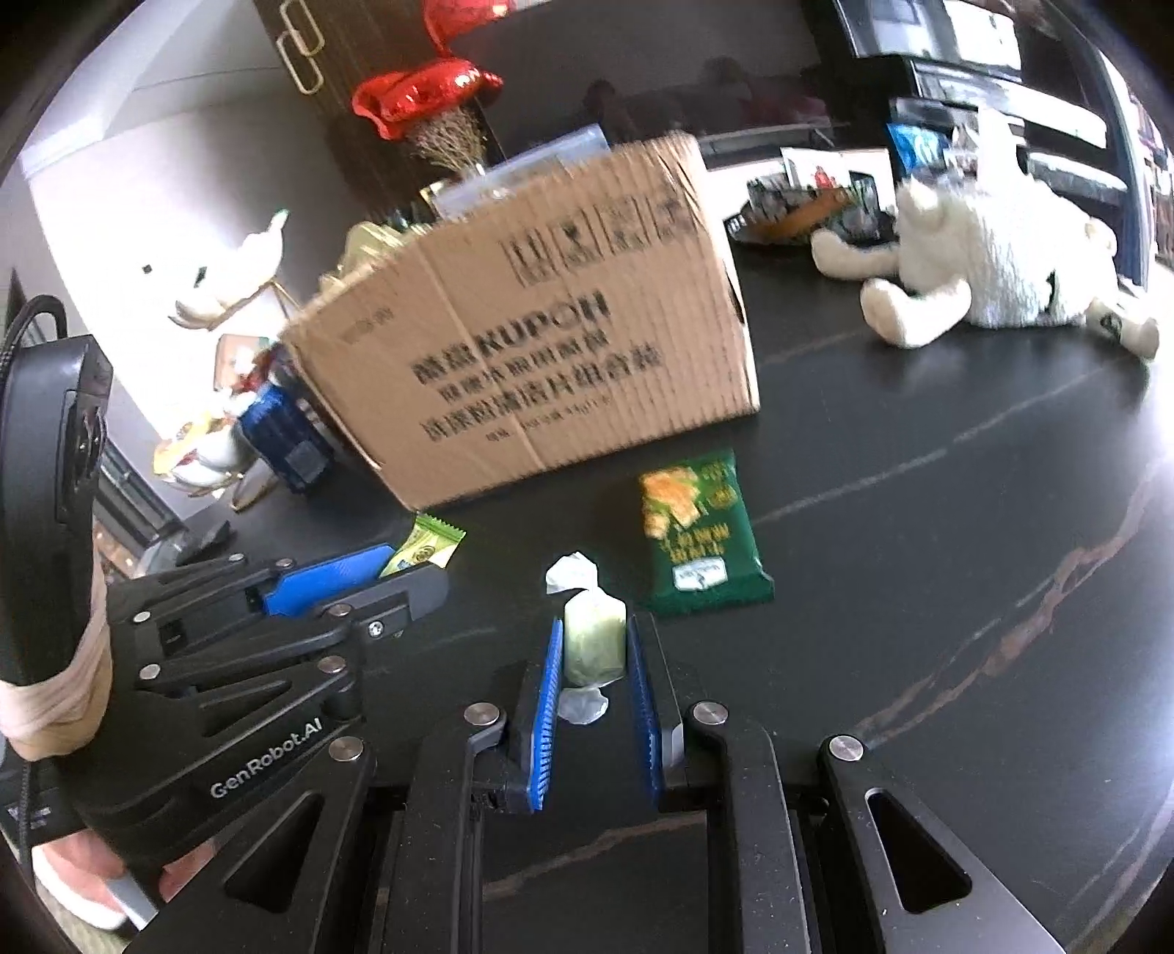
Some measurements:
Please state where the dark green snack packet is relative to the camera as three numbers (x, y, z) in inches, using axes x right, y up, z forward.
(1.8, -0.9, 7.0)

